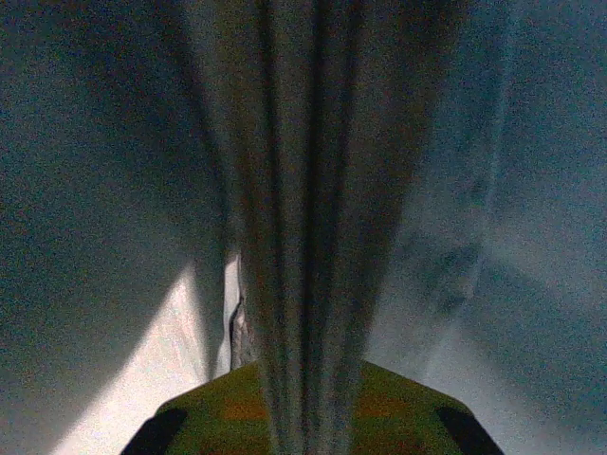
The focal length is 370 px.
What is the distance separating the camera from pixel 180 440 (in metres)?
0.06

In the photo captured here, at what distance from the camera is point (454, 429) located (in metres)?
0.06

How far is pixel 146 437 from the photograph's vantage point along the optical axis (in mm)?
56

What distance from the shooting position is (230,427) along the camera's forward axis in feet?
0.19

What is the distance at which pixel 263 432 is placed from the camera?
5.9 cm

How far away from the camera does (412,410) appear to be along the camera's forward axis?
6.3cm

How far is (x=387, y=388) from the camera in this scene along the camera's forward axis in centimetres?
7.2

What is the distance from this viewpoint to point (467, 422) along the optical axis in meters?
0.06

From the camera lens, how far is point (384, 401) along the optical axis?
0.231 ft
